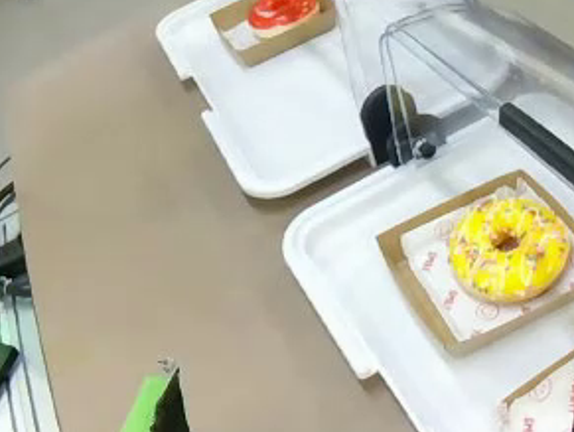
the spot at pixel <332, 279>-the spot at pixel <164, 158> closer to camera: the spot at pixel <332, 279>
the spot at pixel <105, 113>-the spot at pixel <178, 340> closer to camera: the spot at pixel <178, 340>
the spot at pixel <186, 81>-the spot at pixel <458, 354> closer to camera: the spot at pixel <458, 354>
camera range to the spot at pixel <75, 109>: 94 centimetres
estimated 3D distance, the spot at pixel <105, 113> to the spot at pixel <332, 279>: 45 centimetres
